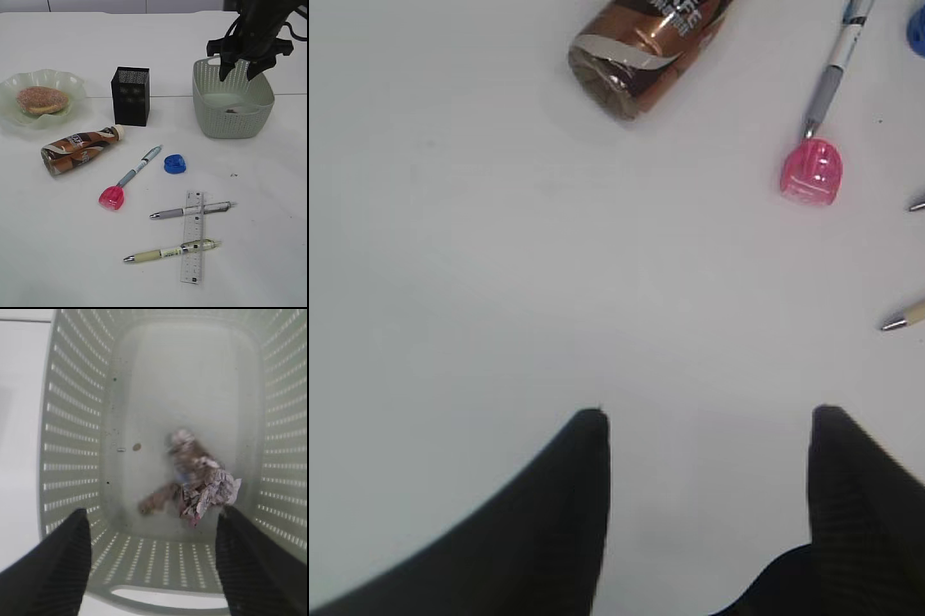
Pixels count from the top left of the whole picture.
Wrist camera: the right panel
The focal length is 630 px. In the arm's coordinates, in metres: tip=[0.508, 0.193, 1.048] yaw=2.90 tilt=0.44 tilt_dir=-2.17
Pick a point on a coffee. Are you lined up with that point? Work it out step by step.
Coffee: pixel (648, 53)
Spot straight below the gripper: (630, 356)
Error right in the picture ≈ 0.004 m
Error up in the picture ≈ 0.172 m
Picture right, in the arm's axes = (cos(yaw), sin(yaw)) = (cos(2.90), sin(2.90)) = (-0.971, 0.239)
Picture up, in the arm's axes = (-sin(yaw), cos(yaw)) = (-0.239, -0.971)
Move = error right * picture right + error up * picture up = 0.004 * (-0.971, 0.239) + 0.172 * (-0.239, -0.971) = (-0.045, -0.166) m
Target = tip + move = (0.508, 0.193) + (-0.045, -0.166) = (0.463, 0.027) m
Distance to move = sqrt((-0.045)^2 + (-0.166)^2) = 0.172 m
Lined up (within 0.02 m)? 0.172 >= 0.02, so no
